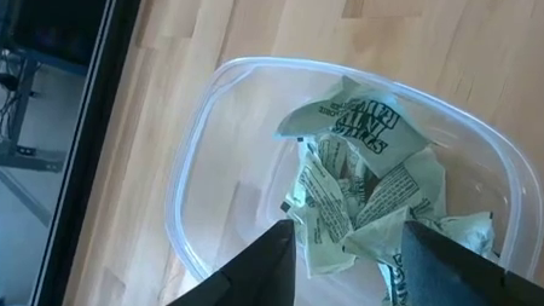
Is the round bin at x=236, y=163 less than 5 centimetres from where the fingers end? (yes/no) no
